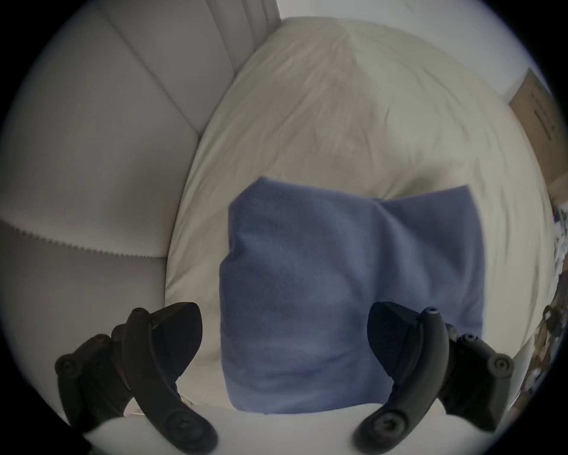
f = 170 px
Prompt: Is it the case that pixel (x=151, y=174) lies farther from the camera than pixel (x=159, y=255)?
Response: No

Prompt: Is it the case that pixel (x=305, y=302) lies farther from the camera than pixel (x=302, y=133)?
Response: No

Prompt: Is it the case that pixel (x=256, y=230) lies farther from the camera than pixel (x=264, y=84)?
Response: No

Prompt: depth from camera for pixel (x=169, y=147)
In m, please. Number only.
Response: 0.139

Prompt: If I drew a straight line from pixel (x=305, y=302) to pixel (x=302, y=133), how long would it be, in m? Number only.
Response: 0.160

